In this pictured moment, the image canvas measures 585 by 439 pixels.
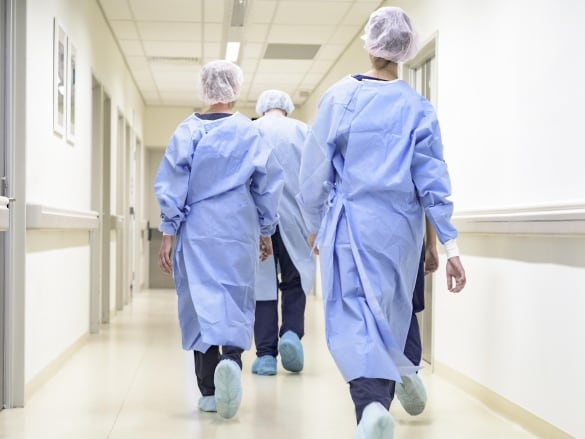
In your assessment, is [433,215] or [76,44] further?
[76,44]

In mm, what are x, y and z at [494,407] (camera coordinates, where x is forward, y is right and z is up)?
(3520, 902, -840)

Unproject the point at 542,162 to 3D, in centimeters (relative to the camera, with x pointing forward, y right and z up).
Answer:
(305, 97, 22)

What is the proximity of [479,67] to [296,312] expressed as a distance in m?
1.68

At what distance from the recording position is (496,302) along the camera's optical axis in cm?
357

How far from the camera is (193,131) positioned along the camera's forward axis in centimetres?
337

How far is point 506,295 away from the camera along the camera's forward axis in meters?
3.43

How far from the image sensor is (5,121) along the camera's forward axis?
3.59m

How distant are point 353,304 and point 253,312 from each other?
930 mm

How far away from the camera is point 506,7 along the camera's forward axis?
3.57 meters

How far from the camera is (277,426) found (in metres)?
3.21

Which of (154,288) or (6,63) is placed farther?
(154,288)

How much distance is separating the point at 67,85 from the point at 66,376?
5.93 feet

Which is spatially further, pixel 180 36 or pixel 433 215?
pixel 180 36

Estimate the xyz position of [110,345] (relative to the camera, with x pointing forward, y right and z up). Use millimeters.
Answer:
(5674, -1309, -907)

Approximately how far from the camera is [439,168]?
265 cm

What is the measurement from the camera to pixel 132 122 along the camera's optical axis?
9.93 metres

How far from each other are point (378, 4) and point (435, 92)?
5.81ft

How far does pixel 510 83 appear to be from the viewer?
3.48m

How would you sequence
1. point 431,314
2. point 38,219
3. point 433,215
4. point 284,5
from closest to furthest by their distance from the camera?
point 433,215 < point 38,219 < point 431,314 < point 284,5

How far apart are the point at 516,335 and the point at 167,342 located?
3.16m

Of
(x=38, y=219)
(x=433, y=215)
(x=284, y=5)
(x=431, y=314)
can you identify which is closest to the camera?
(x=433, y=215)

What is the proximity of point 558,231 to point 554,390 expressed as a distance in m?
0.60
